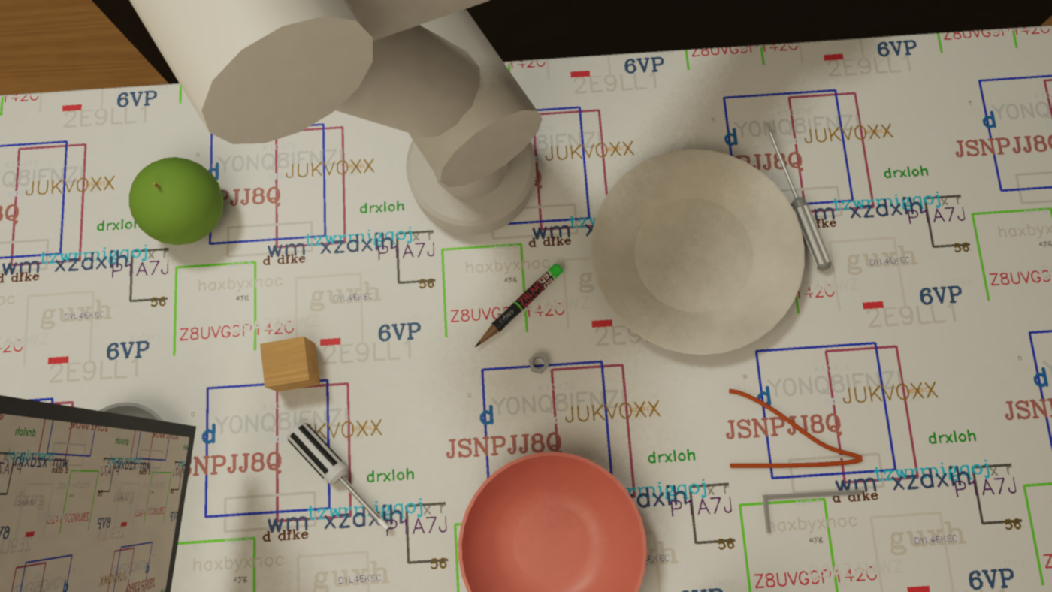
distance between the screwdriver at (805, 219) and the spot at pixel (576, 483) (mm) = 315
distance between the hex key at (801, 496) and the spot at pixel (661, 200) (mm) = 287
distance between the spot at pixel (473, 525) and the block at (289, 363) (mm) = 206
